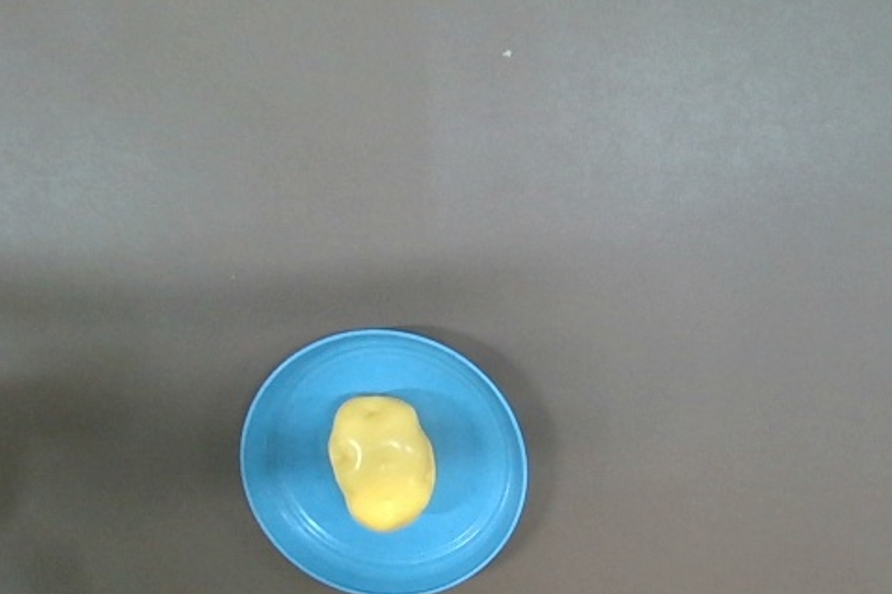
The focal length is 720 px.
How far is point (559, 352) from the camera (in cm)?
49.5
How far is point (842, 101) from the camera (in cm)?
45.1
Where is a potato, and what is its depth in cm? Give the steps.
Location: (384, 460)
Opposite edges: (355, 397), (409, 523)
Size in pixels = √((409 - 355)² + (523 - 397)²) = 137 px
Real size ≈ 9.1 cm
Distance = focal length × real size / size in pixels = 720 × 9.1 / 137 = 47.8 cm
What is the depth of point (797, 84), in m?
0.449
